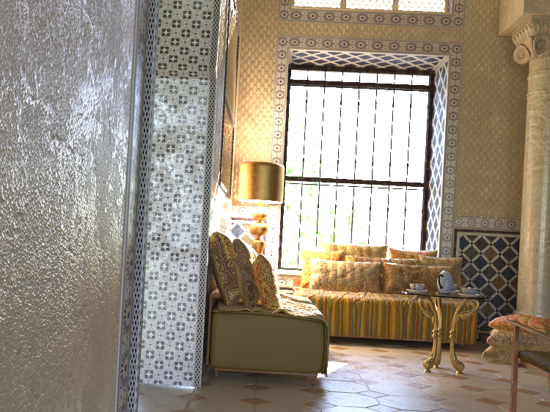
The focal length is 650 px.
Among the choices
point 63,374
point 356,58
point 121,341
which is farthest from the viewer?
point 356,58

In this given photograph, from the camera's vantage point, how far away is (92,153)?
7.18ft

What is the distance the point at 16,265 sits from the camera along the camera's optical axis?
154 cm

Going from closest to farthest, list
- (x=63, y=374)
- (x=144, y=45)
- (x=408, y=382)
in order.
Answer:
1. (x=63, y=374)
2. (x=144, y=45)
3. (x=408, y=382)

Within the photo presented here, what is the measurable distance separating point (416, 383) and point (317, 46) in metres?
6.55

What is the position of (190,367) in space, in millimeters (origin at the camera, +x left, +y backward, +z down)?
(848, -6396, 1620)

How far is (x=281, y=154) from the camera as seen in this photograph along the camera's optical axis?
11581mm

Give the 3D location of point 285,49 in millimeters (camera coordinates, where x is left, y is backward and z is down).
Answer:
(-180, -11700, -2763)

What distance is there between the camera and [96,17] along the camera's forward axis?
217 cm

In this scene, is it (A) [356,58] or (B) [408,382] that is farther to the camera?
(A) [356,58]

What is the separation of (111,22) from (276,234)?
9213 millimetres

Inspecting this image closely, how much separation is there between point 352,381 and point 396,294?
362cm

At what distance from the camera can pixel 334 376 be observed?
7.43 metres

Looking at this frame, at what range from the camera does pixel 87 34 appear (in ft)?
6.81

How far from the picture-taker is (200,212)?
650 cm

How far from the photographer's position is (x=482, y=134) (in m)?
11.7

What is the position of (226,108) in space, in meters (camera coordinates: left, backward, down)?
(0.66, -9.00, -1.34)

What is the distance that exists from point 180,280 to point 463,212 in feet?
21.9

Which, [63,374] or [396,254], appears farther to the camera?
[396,254]

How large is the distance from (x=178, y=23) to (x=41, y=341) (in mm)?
5315

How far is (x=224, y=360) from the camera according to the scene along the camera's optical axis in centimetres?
678

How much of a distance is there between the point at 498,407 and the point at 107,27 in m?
5.59

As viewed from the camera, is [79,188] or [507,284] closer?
[79,188]
